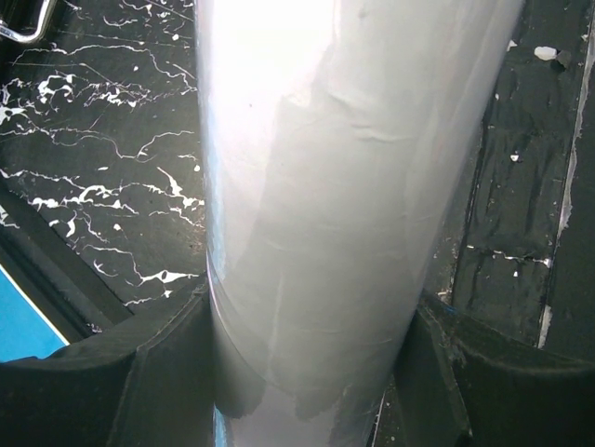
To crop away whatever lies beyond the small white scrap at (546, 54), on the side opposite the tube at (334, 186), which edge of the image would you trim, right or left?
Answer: Right
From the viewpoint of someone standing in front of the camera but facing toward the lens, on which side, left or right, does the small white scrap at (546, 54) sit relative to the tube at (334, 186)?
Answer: Left
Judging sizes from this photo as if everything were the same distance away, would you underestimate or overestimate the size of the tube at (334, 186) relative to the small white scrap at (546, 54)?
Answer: Overestimate
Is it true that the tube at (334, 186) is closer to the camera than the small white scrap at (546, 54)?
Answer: Yes
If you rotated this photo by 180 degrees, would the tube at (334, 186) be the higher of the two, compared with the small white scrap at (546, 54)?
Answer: Yes
